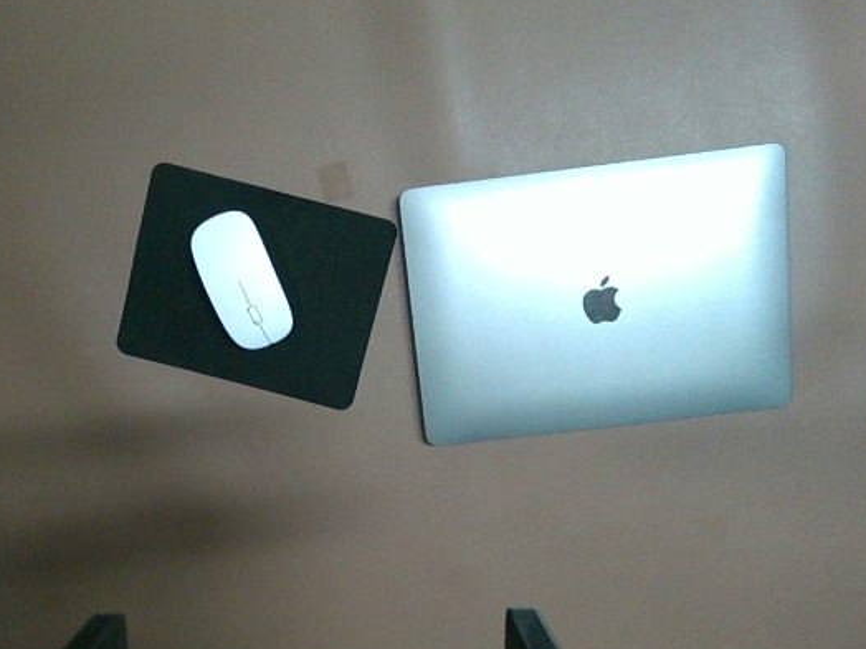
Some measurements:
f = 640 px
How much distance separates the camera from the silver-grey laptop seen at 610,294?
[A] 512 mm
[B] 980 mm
A
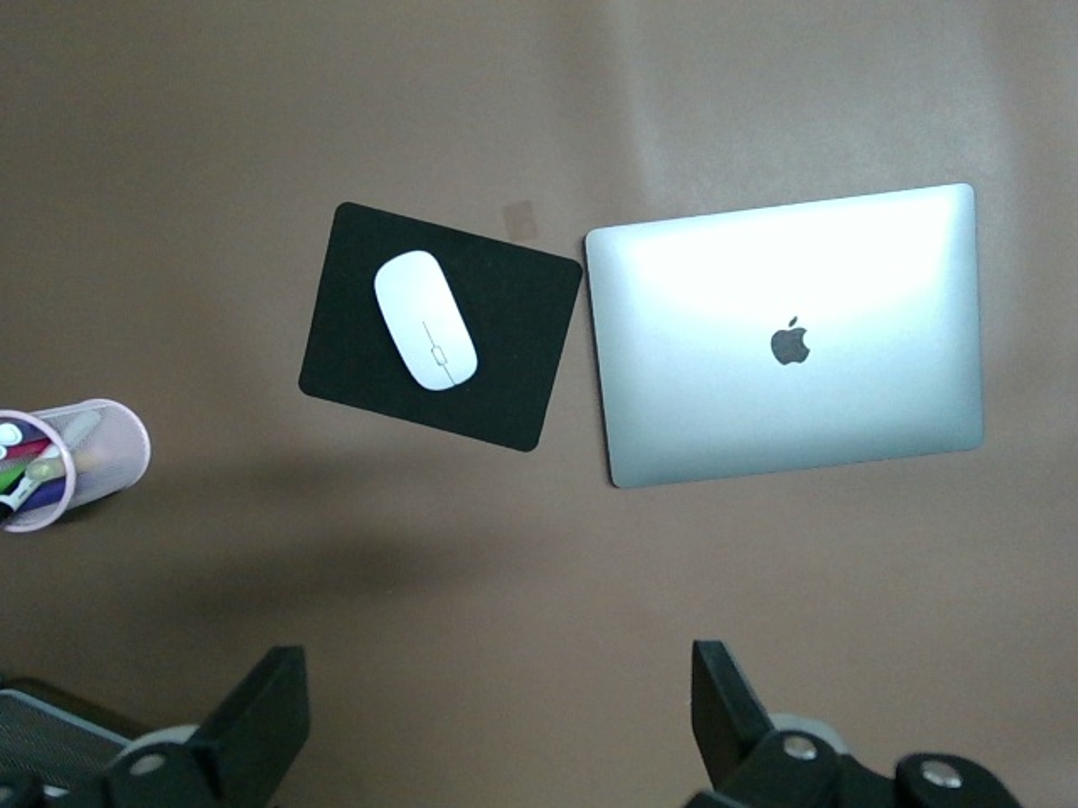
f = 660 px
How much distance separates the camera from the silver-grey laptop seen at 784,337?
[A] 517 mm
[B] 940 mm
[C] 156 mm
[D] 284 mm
A
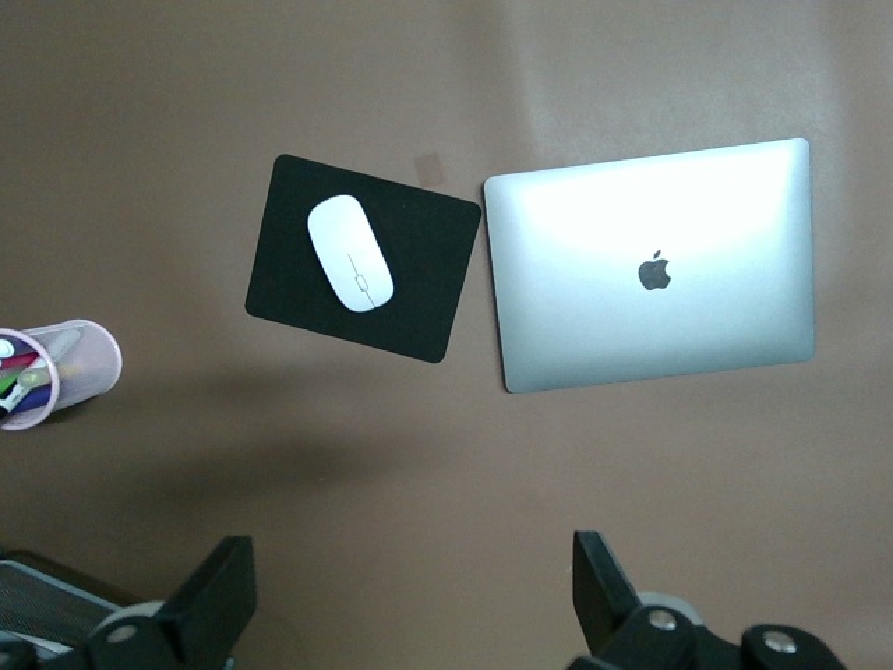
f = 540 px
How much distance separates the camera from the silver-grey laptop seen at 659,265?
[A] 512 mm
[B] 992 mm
A
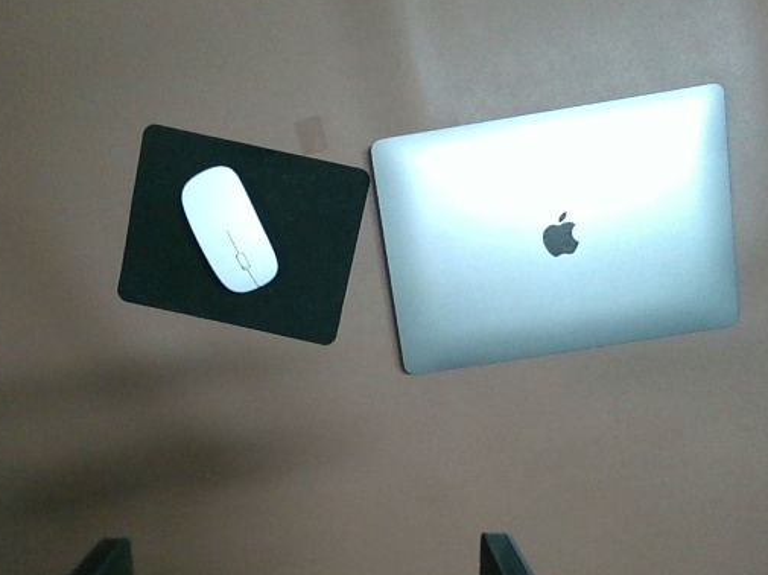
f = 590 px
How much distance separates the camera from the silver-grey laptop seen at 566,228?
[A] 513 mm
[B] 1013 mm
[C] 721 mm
A
